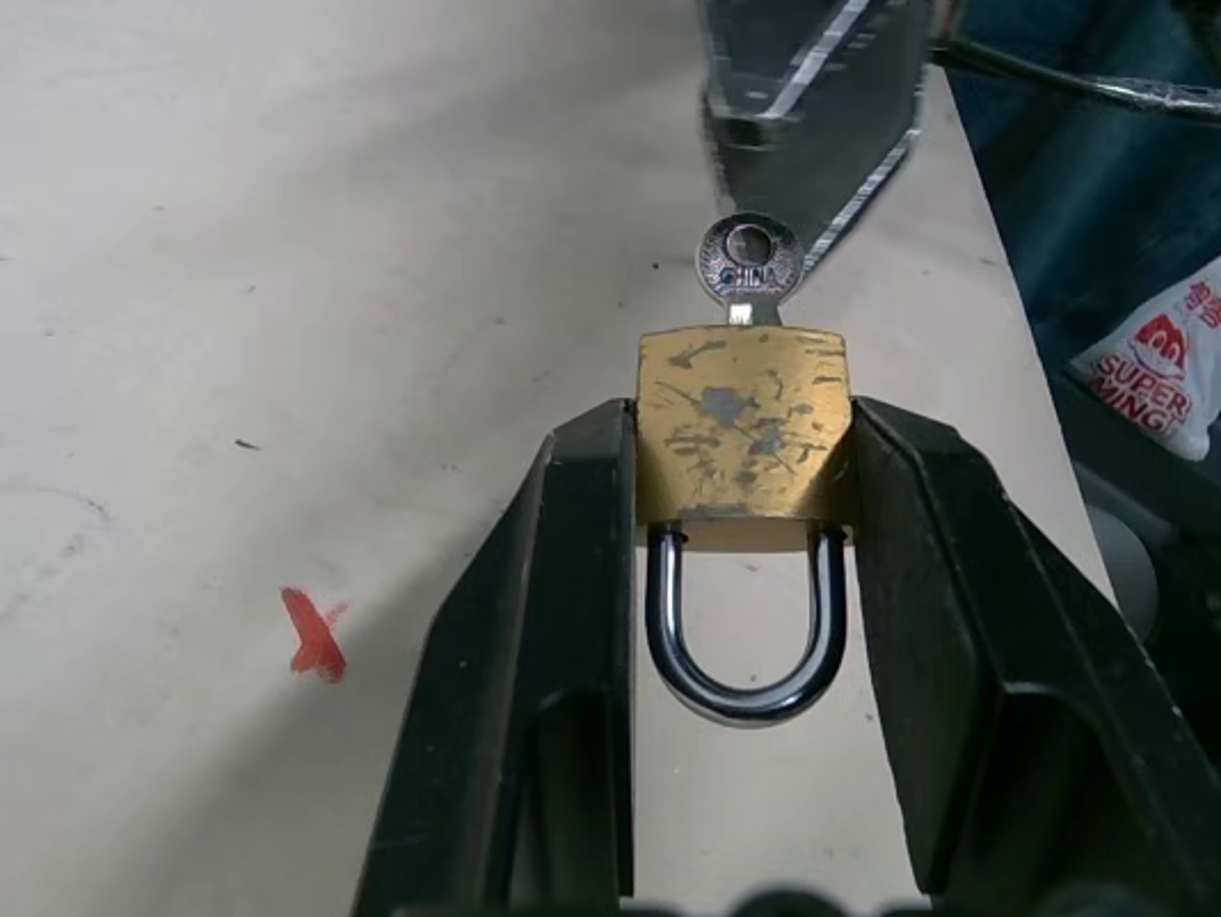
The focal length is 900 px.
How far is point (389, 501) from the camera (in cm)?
15.9
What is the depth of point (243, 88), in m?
0.214
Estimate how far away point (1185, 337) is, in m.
0.923
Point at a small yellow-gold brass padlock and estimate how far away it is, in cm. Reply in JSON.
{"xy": [741, 405], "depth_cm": 9.8}
